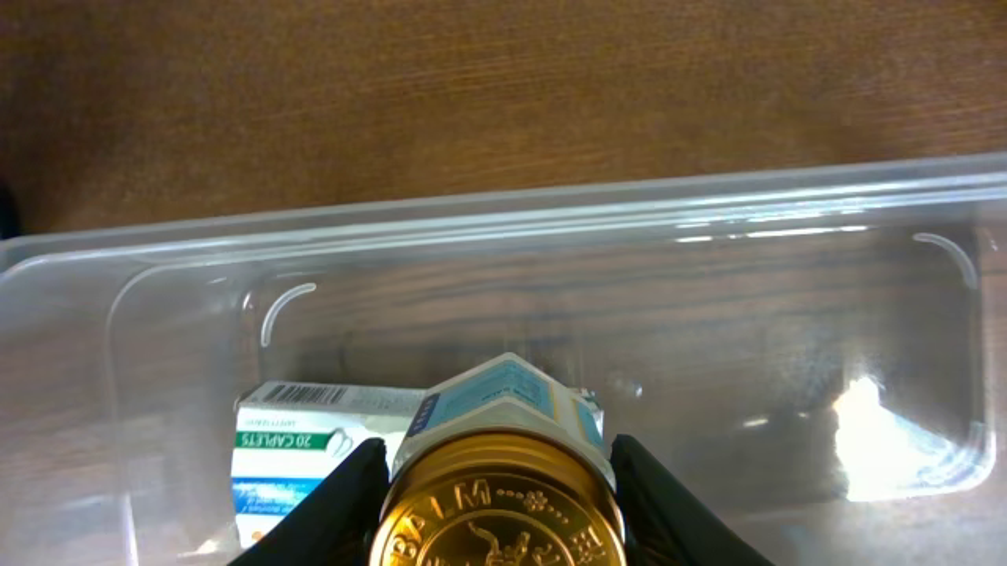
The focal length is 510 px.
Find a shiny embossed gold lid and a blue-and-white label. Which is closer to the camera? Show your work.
Shiny embossed gold lid: at (501, 502), depth: about 7.2 cm
Blue-and-white label: at (268, 496), depth: about 16.5 cm
Depths: 7.2 < 16.5
Answer: shiny embossed gold lid
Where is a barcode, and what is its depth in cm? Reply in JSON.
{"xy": [288, 393], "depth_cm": 18.2}
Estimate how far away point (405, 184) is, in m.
0.20
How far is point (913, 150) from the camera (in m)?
0.20
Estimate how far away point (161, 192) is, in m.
0.20
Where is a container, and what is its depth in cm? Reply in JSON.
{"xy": [767, 307], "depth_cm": 20.2}
